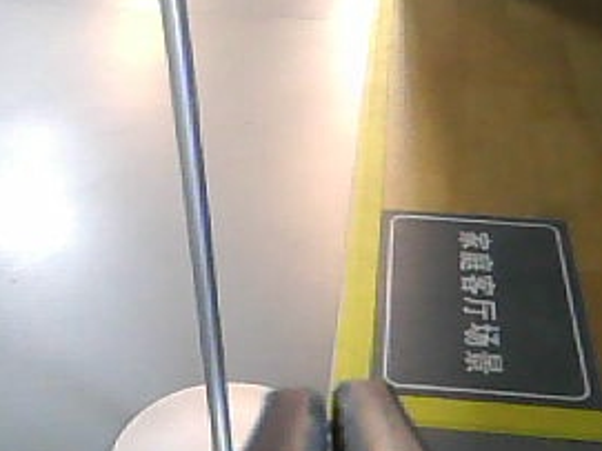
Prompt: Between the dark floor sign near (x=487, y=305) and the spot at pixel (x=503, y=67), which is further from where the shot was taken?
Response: the spot at pixel (x=503, y=67)

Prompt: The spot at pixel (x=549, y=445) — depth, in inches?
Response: approximately 53.3 inches

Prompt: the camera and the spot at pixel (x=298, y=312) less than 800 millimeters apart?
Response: no

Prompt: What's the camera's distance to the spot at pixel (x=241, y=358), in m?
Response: approximately 1.491 meters

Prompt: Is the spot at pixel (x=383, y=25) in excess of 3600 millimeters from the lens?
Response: no

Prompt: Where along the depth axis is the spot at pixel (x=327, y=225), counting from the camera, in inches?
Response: approximately 68.5 inches

